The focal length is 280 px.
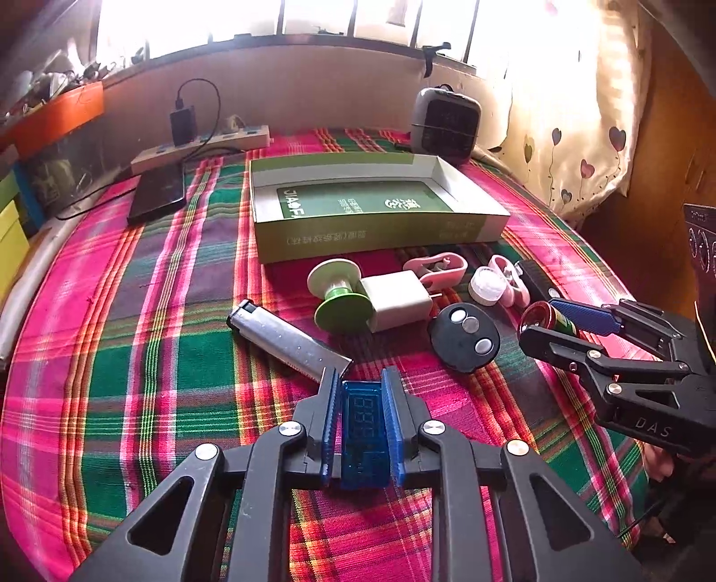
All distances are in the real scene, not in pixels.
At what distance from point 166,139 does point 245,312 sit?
20.39 inches

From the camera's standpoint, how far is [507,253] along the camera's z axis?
253mm

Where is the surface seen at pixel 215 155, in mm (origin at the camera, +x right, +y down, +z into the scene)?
(-233, -243, 358)

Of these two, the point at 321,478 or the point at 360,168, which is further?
the point at 360,168

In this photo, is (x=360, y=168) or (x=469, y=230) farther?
(x=360, y=168)

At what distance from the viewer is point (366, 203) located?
271 millimetres

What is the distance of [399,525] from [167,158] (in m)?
0.530

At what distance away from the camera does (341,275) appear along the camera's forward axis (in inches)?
6.46

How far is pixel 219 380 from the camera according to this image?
0.445 ft

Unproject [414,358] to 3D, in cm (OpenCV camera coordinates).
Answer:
(3.4, 3.3, 16.1)

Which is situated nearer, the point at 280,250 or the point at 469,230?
the point at 280,250

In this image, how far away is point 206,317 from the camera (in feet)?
0.528

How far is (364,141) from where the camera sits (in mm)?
452

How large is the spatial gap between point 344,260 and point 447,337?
77 mm

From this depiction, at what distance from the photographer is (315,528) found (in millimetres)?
93

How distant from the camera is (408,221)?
0.206 metres

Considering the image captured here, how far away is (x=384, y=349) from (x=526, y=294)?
12.9 centimetres

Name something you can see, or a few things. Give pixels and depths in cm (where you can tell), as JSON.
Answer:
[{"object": "green spool", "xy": [343, 298], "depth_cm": 14.5}, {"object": "blue USB meter", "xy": [364, 430], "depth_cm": 11.0}, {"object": "silver lighter", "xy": [287, 338], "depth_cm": 14.7}, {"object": "open green box", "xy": [372, 211]}, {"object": "black key fob", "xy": [466, 343], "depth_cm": 15.3}, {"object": "white charger", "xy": [396, 300], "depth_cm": 16.3}]
